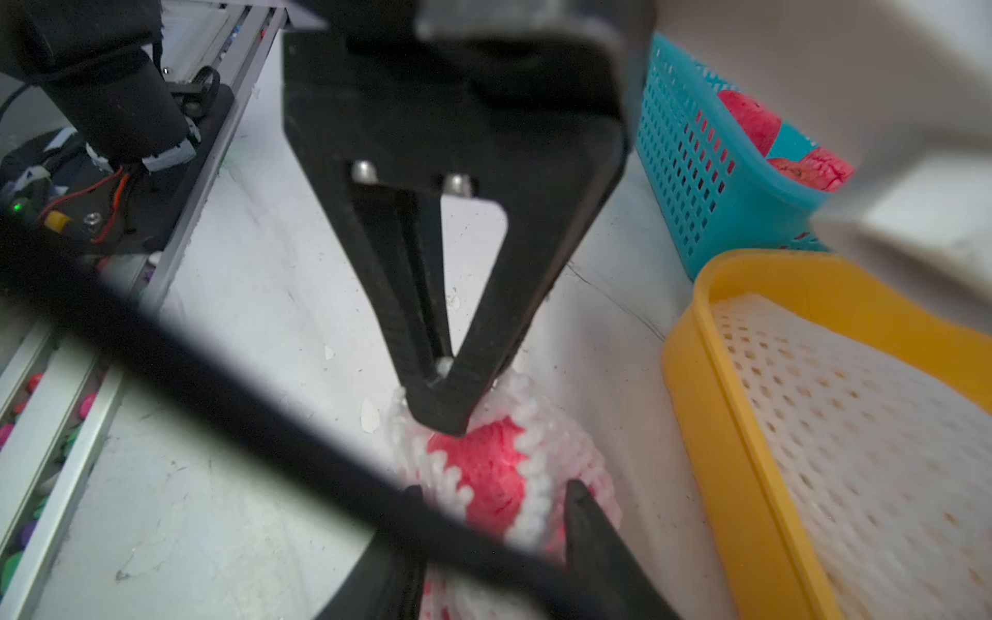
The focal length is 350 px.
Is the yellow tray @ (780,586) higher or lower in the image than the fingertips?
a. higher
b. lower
b. lower

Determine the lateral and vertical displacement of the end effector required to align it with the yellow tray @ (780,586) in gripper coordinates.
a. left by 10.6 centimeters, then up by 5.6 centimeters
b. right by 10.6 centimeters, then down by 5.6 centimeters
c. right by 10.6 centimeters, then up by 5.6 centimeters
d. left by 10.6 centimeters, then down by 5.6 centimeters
b. right by 10.6 centimeters, then down by 5.6 centimeters

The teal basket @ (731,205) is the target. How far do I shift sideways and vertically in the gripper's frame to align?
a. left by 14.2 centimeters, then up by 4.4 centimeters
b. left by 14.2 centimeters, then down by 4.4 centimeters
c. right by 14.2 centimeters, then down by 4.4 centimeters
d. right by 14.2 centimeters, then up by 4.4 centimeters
d. right by 14.2 centimeters, then up by 4.4 centimeters

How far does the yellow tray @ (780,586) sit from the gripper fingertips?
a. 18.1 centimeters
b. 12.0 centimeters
b. 12.0 centimeters

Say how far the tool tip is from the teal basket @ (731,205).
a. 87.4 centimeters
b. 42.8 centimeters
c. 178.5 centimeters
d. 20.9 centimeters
d. 20.9 centimeters

